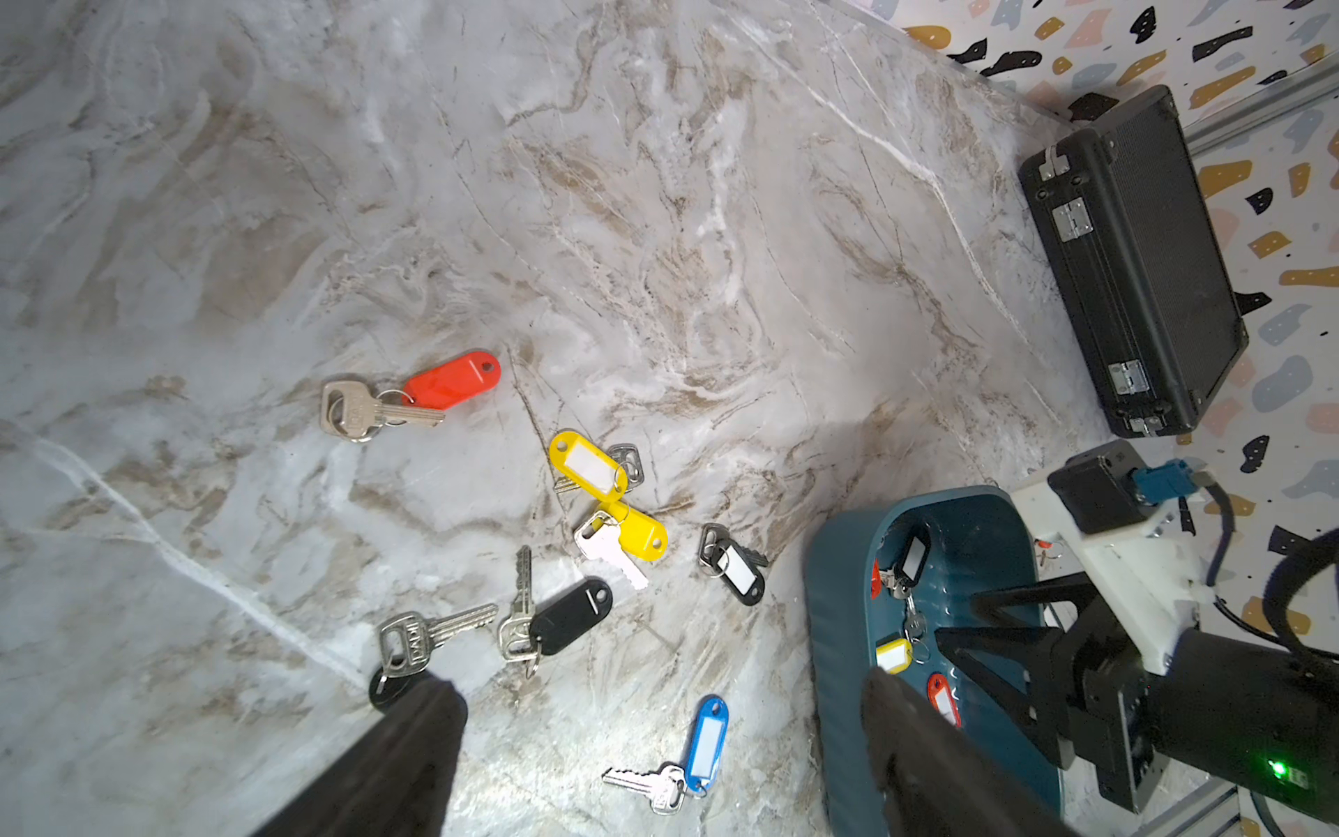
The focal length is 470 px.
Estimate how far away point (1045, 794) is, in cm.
32.4
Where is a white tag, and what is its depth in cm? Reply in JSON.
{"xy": [583, 463], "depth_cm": 26.1}
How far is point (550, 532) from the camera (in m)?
0.256
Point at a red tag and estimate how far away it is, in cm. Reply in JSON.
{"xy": [448, 385], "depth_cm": 23.7}
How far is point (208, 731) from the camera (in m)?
0.193
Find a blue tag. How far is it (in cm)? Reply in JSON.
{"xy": [713, 716], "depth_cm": 28.2}
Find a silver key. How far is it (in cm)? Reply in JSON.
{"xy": [411, 635], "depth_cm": 22.3}
